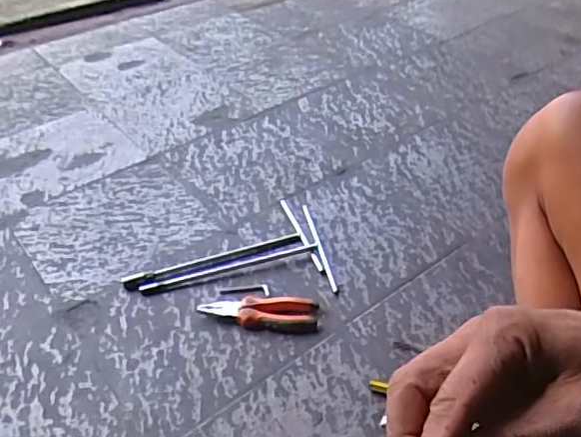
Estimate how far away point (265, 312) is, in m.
0.841
